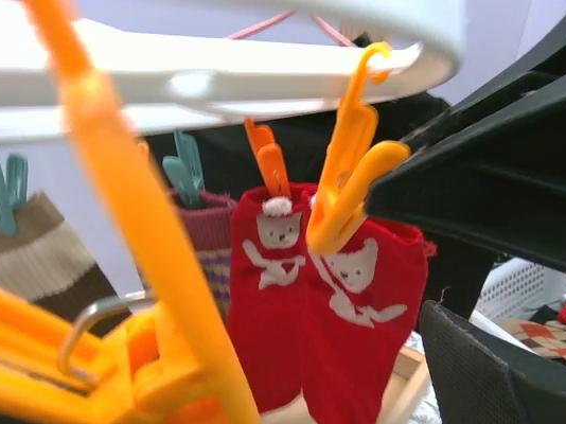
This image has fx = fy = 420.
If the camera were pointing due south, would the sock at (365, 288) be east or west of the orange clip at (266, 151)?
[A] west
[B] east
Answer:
A
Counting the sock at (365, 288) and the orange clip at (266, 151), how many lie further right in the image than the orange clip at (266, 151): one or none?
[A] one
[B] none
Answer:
A
